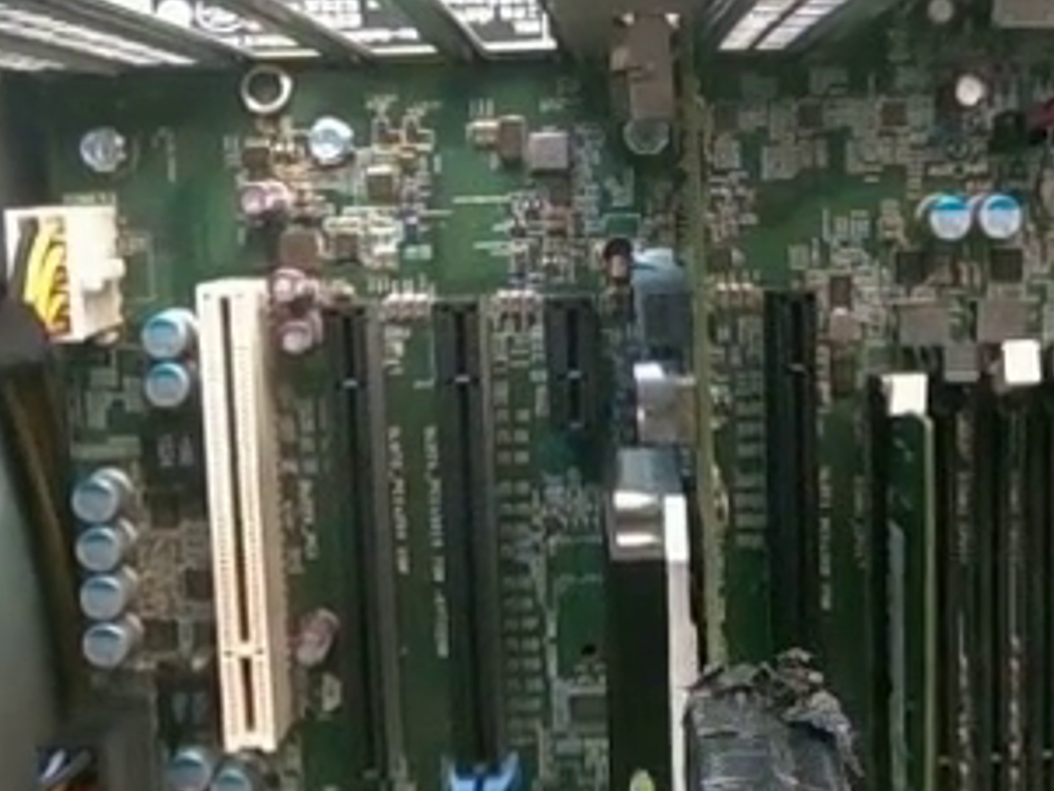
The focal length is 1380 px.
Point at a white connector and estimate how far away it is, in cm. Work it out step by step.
Pixel: (232, 309)
Edge pixels: (230, 282), (259, 750)
Span in the image = sqrt((259 - 230)^2 + (750 - 282)^2) = 469 px
True span ≈ 8.5 cm
Depth = focal length * true span / span in the image = 1380 * 8.5 / 469 = 25.0 cm
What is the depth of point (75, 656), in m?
0.256
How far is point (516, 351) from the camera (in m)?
0.260
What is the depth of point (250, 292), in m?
0.246
